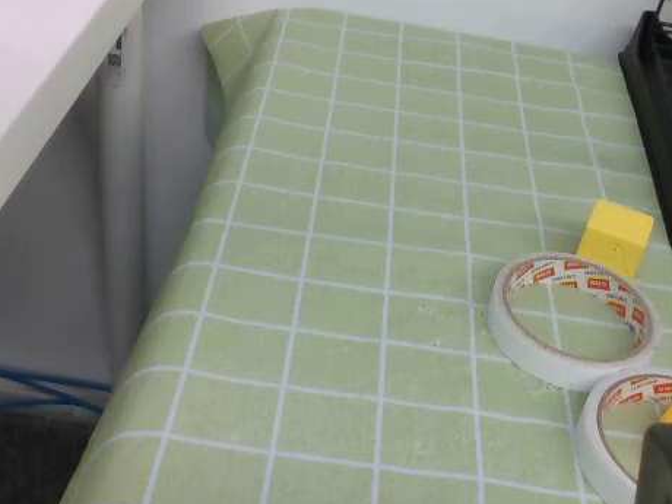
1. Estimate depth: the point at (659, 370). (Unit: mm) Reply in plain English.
I'd estimate 450mm.
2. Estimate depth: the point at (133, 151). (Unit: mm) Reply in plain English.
I'd estimate 852mm.
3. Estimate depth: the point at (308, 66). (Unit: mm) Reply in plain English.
I'd estimate 698mm.
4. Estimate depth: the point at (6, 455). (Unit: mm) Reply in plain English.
I'd estimate 1239mm.
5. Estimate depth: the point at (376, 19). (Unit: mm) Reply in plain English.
I'd estimate 780mm.
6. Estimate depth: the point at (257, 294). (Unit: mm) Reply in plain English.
I'd estimate 487mm.
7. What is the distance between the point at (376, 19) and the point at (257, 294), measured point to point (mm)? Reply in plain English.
Roughly 380mm.
